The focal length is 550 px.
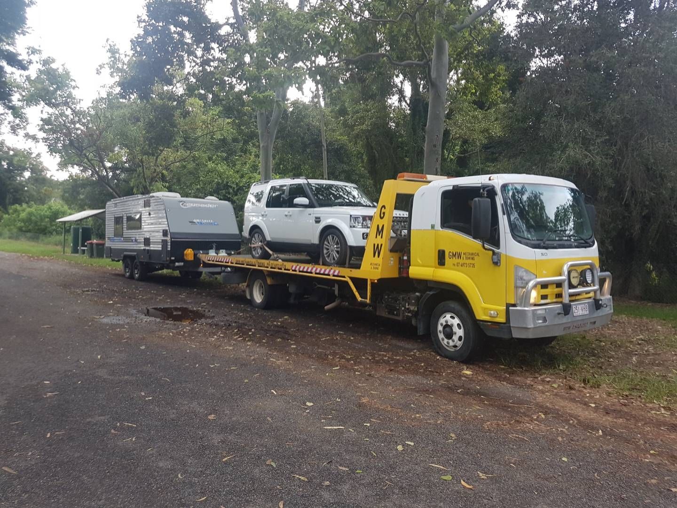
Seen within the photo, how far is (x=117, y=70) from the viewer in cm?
2152

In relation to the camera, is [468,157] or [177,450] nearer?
[177,450]

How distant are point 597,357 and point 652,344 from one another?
1811 mm

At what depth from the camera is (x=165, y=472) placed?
3.96 m

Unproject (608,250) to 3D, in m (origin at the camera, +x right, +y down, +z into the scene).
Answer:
(7.02, -0.08, 14.41)

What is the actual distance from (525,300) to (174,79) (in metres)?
16.1

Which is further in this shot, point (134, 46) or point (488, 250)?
point (134, 46)

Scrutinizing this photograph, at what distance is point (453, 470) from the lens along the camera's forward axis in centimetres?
407

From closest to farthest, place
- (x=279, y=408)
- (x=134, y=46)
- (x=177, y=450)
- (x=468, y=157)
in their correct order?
(x=177, y=450) < (x=279, y=408) < (x=134, y=46) < (x=468, y=157)

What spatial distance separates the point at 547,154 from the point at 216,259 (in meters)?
8.17

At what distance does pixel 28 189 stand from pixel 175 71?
49.9 metres

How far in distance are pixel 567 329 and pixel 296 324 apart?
16.1 ft

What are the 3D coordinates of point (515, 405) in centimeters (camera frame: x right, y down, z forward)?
(181, 155, 566)

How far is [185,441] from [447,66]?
11704 millimetres

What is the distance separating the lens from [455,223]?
736 centimetres

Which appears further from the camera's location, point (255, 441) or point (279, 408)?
point (279, 408)

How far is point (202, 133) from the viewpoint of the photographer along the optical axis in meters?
26.4

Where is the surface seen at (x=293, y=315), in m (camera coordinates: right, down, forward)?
(-0.90, 1.23, 11.13)

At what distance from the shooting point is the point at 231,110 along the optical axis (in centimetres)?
1903

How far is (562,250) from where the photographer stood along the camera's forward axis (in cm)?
680

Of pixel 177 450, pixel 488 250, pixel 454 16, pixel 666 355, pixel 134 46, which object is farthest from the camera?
pixel 134 46

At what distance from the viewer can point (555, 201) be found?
7.20m

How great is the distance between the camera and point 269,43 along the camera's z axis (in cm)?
1241
